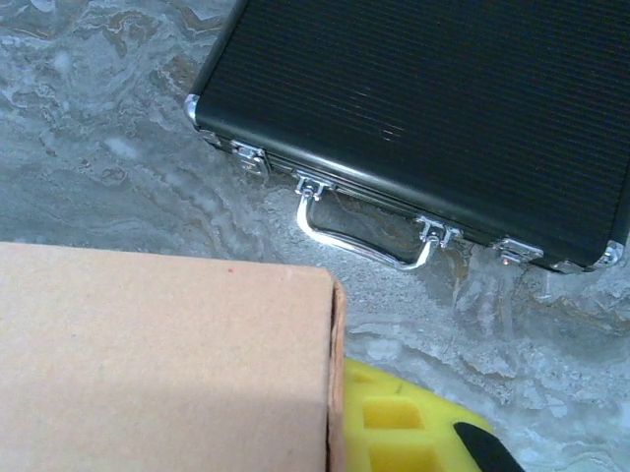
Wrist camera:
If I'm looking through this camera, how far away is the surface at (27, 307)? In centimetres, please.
6.1

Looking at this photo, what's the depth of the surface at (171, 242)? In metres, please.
0.308

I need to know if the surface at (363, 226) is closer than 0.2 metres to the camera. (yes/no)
no

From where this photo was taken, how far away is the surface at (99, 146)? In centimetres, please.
33.1

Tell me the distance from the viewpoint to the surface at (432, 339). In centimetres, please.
28.0

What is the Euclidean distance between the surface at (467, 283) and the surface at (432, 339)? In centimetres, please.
4.9

